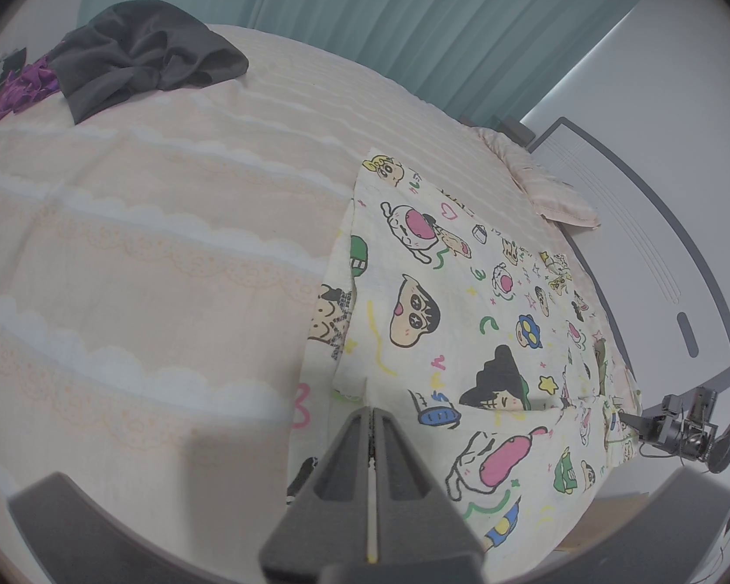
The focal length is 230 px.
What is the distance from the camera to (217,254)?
0.102 metres

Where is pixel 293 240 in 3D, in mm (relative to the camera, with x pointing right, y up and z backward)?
(-42, 30, -128)

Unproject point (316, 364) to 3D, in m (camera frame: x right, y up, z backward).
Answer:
(-0.022, -0.033, -0.099)

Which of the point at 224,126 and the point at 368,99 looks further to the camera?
the point at 368,99

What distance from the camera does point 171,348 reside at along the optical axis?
0.074 meters

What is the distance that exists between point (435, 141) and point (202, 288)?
52.3 cm

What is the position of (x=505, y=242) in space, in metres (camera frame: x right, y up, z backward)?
(0.195, 0.070, -0.281)

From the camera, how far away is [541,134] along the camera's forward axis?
96.1 cm

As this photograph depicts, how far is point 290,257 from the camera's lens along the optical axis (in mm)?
122

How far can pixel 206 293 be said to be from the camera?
9.2 centimetres

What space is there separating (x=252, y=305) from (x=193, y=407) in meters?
0.051

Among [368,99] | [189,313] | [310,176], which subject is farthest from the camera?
[368,99]

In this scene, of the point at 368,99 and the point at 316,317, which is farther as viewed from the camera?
the point at 368,99

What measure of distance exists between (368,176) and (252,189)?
10.6 cm

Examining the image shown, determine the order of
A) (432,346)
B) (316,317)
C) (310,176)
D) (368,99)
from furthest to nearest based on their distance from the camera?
(368,99)
(310,176)
(432,346)
(316,317)

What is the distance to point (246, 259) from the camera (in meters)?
0.109

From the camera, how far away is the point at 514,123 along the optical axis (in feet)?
3.639

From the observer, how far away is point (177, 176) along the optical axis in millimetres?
110

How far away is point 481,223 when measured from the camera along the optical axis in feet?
0.886

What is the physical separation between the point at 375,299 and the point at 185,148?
0.177 meters

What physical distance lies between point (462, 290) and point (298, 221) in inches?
4.68

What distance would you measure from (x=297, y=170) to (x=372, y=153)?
9.7 centimetres
